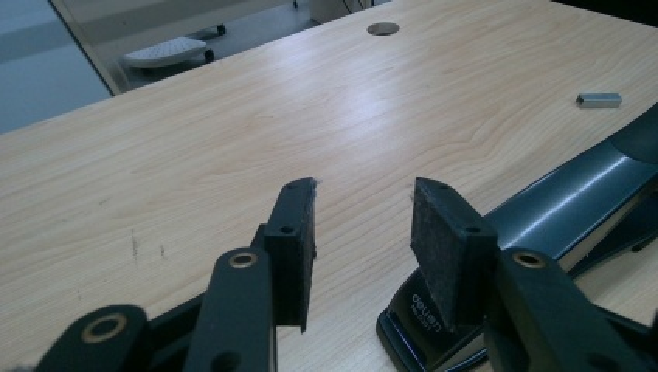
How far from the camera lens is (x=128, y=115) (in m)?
0.416

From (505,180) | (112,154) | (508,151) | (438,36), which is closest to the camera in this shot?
(505,180)

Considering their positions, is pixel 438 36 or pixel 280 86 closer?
pixel 280 86

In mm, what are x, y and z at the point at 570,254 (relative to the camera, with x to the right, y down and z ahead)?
(111, 32, 155)

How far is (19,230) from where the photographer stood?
0.302 metres

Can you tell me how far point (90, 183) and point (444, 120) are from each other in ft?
1.197

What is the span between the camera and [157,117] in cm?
40.7

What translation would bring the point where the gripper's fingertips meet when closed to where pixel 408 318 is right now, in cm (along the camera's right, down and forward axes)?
(3.1, 6.0, 5.8)

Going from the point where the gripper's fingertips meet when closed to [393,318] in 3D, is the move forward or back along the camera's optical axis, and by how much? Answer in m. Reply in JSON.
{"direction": "forward", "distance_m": 0.082}

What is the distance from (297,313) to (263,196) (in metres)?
0.229

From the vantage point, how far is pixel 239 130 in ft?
1.217

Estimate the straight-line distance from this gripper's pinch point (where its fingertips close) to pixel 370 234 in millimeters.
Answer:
153

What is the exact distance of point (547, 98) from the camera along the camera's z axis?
0.354 meters

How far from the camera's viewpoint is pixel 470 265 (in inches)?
2.88

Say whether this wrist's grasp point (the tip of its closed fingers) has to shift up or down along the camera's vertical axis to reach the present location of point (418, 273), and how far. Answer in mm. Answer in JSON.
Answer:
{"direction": "down", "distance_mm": 38}

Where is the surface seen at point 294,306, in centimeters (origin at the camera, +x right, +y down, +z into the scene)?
(-0.8, 2.8, 7.9)

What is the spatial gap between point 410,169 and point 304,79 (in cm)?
20.4

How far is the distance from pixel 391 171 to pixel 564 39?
1.094 ft

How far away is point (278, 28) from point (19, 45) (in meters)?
1.294

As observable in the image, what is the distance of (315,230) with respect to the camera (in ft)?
0.885

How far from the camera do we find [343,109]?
0.378 meters

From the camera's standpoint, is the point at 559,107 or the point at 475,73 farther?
the point at 475,73

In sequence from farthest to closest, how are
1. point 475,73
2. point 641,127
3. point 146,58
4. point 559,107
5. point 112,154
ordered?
point 146,58
point 475,73
point 112,154
point 559,107
point 641,127

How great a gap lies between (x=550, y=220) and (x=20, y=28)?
1.432m

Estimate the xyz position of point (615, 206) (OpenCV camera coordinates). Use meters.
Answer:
(0.132, 0.010, 0.154)

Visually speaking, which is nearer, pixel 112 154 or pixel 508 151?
pixel 508 151

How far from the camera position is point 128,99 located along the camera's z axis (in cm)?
44.4
